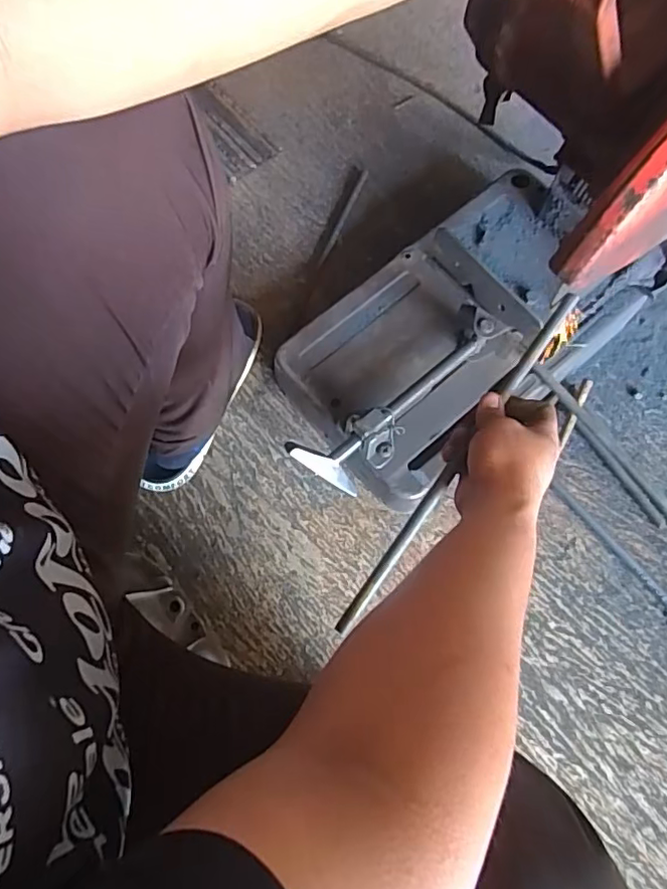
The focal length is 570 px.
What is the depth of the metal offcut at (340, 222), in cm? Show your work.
Opposite edges: (362, 167), (316, 264)
Physical size ≈ 15.7 cm
Size in the image = √((362 - 316)² + (264 - 167)²) = 107 px
Depth = focal length · physical size / size in the image = 570 · 15.7 / 107 = 83.6 cm
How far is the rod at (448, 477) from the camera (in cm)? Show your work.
Opposite edges: (575, 294), (338, 633)
Physical size ≈ 34.0 cm
Size in the image = √((575 - 338)² + (633 - 294)²) = 414 px
Depth = focal length · physical size / size in the image = 570 · 34.0 / 414 = 46.8 cm
